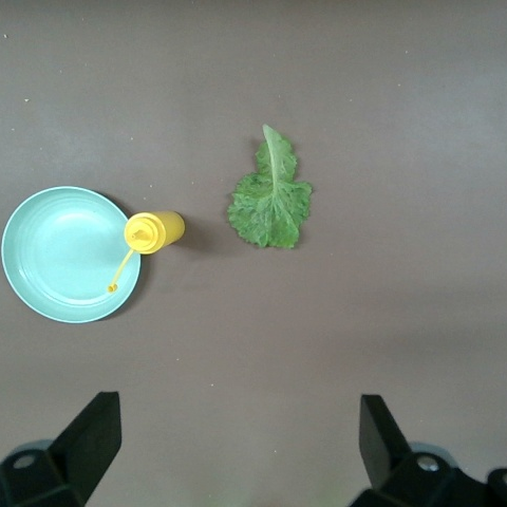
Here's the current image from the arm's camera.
[request] Looking at the image, how far left or right of the fingertips is the green lettuce leaf?
[reply] 1.8 centimeters to the right
[request] if the hand moves 17 centimeters straight ahead, does it still fall short of the yellow mustard bottle
Reply YES or NO.
[reply] YES
[request] What is the up/down distance the TCP must travel in the tool frame to align with the yellow mustard bottle?
[reply] 5.1 centimeters up
[request] how much to nudge the hand left or right for the yellow mustard bottle
[reply] 11.7 centimeters to the left
[request] Depth to the green lettuce leaf, please.
[reply] 58.8 centimeters
